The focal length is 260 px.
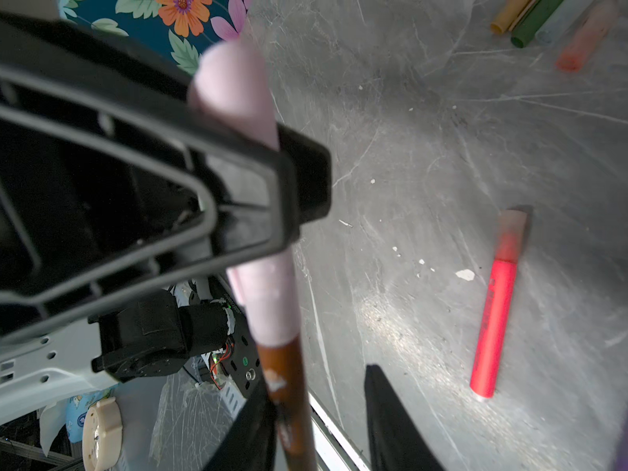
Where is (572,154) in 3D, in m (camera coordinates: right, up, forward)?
(0.182, 0.054, 0.179)

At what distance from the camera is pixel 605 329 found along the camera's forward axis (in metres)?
0.164

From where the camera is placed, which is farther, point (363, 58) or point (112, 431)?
point (112, 431)

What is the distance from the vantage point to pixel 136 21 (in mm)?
428

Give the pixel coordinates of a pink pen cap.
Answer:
(264, 293)

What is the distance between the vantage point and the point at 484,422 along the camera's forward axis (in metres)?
0.201

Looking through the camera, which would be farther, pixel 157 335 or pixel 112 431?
pixel 112 431

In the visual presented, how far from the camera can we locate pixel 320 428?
0.293 meters

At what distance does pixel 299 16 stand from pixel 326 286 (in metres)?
0.352

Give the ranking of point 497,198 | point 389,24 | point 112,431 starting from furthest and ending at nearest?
1. point 112,431
2. point 389,24
3. point 497,198

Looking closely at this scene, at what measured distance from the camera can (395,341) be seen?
249 millimetres

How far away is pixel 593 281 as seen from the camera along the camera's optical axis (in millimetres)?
169

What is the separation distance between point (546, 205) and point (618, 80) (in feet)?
0.281

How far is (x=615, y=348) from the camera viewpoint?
0.529 feet

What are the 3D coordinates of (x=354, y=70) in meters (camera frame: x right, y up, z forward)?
(0.047, 0.180, 0.300)

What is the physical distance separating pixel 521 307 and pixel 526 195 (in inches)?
3.07

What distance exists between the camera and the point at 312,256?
31.9cm

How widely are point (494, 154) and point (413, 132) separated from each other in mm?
73
